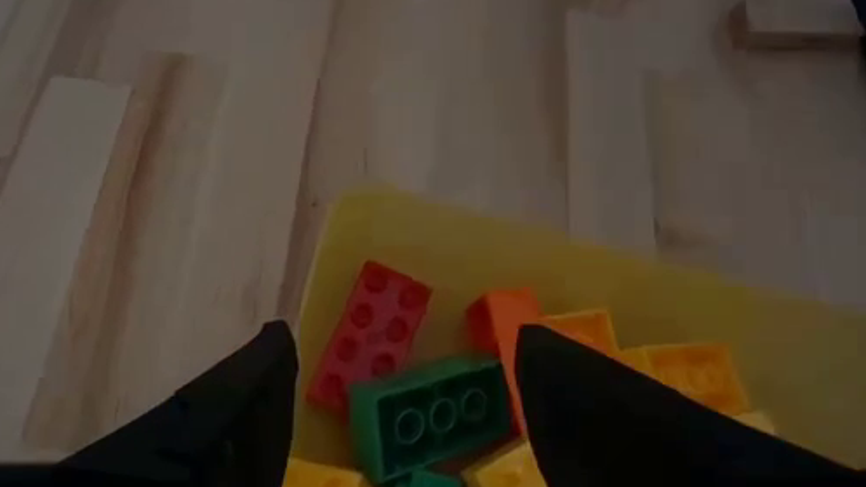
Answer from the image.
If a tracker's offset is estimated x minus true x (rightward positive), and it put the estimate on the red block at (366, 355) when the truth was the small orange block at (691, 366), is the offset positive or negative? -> Negative
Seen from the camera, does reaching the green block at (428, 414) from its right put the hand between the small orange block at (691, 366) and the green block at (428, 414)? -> Yes
